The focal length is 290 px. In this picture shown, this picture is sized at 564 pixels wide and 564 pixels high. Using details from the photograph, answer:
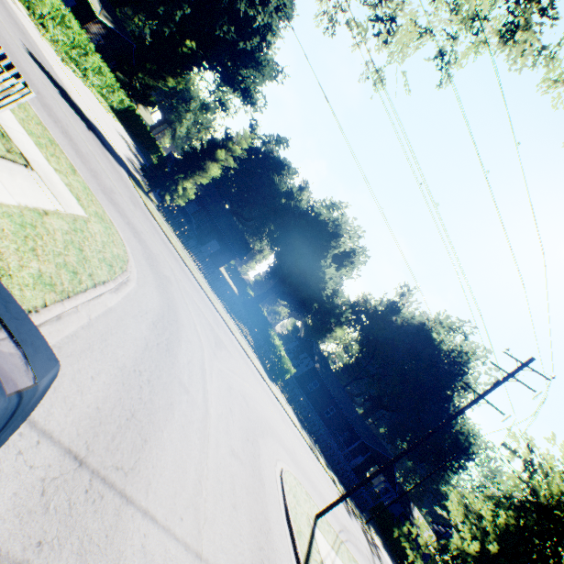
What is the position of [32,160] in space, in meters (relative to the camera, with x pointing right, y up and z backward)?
(-6.04, 2.93, -7.05)

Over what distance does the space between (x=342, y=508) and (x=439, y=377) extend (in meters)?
45.0

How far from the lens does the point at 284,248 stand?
41.6m

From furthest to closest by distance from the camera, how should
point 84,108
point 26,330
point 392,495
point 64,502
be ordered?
point 392,495 > point 84,108 > point 64,502 > point 26,330

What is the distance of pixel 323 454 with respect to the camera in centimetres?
2805

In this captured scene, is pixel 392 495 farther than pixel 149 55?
Yes

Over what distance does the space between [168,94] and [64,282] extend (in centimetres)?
8417

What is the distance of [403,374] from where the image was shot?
59107 mm

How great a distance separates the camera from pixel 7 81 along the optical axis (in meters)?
5.34

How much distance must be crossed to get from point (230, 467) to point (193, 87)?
92.7 meters

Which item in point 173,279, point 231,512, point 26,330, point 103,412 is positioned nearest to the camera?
point 26,330

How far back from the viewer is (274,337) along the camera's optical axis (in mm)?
32161

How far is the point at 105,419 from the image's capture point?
4508 mm

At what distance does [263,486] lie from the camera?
909cm

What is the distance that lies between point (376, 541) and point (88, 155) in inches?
1485

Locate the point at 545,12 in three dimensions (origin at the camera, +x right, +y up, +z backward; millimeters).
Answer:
(6142, 6293, -6805)

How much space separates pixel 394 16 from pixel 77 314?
11.8 meters

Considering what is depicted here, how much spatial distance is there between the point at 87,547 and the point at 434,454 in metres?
66.2

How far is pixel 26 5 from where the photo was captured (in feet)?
66.0

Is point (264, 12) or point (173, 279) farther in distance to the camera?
point (264, 12)

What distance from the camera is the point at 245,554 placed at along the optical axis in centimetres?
592

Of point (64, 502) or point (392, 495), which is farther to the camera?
point (392, 495)

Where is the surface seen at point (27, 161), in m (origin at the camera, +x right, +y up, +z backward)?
(-5.92, 2.79, -6.76)
